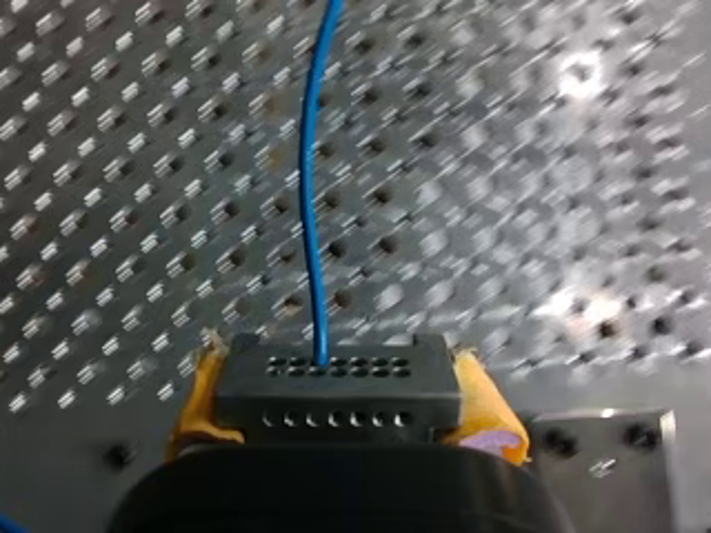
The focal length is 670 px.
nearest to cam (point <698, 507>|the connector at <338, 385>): The connector at <338, 385>
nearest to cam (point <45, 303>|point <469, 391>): Point <469, 391>
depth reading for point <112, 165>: 10.3 inches
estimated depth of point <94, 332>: 10.2 inches
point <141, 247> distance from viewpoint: 10.2 inches
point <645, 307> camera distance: 10.1 inches
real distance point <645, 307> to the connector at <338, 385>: 7.3 inches
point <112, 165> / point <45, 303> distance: 2.4 inches
